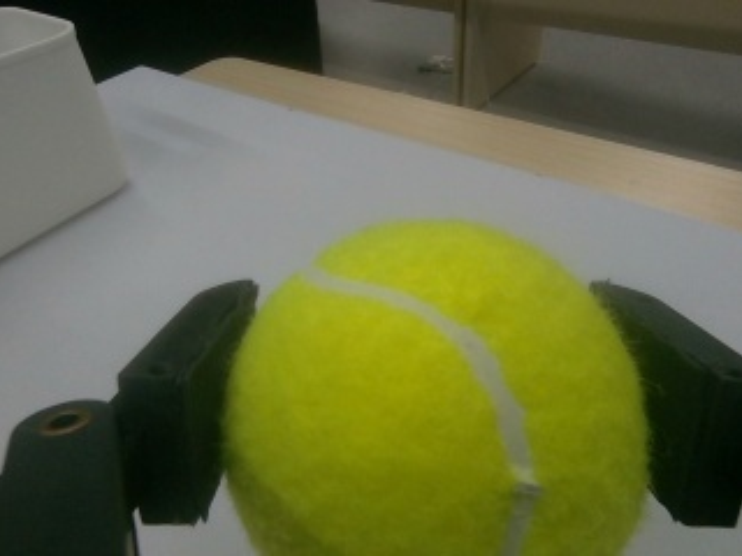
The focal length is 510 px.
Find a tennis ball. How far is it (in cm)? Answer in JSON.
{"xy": [434, 418], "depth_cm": 6.3}
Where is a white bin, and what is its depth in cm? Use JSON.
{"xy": [1, 156], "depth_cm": 25.3}
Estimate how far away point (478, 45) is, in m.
1.595
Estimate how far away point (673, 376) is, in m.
0.074
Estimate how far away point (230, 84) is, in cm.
48.3
